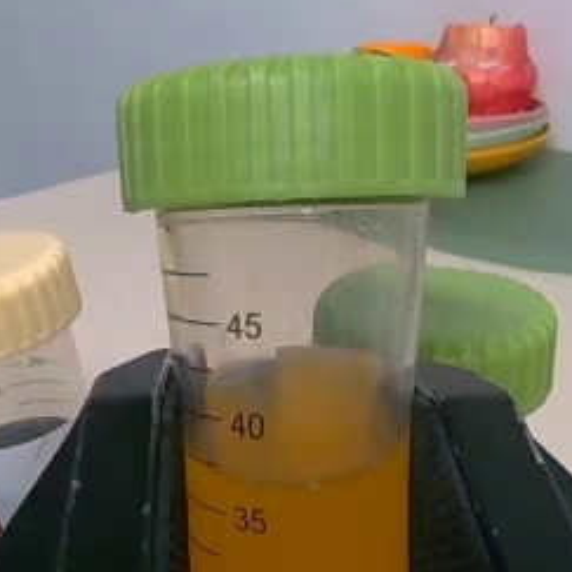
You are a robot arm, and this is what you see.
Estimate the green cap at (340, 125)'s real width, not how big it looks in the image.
Around 11 mm.

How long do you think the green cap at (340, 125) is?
Around 31 mm.

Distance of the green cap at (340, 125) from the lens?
Around 74 mm.

